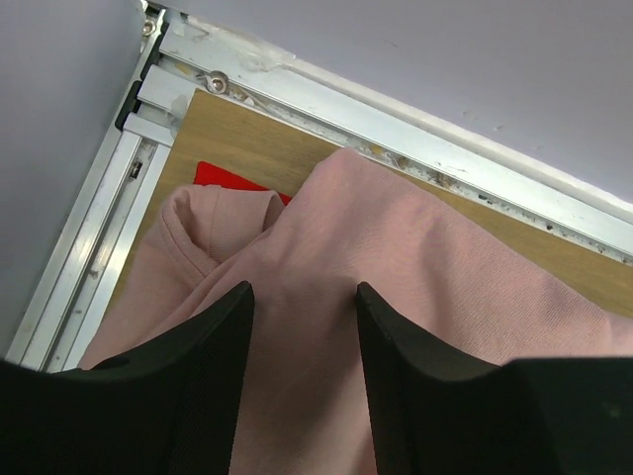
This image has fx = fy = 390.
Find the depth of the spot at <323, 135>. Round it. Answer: approximately 23 cm
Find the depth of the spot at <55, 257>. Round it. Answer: approximately 21 cm
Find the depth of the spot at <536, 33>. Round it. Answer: approximately 15 cm
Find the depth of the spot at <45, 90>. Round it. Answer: approximately 17 cm
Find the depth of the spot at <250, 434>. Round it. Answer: approximately 15 cm
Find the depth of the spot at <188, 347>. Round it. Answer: approximately 8 cm
